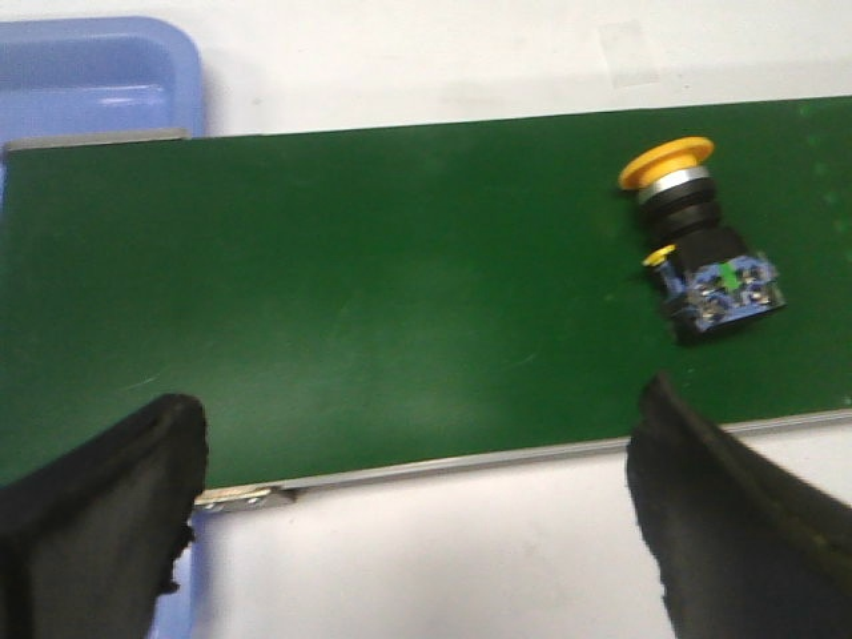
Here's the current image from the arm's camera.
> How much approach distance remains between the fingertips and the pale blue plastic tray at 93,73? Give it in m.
Approx. 0.284 m.
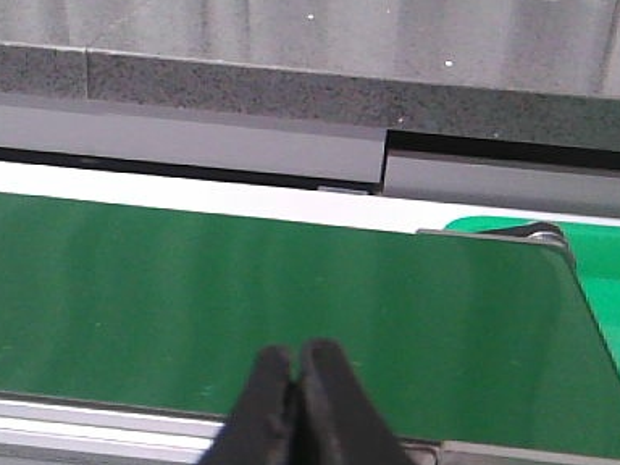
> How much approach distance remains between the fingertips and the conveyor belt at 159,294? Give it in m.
Approx. 0.198 m.
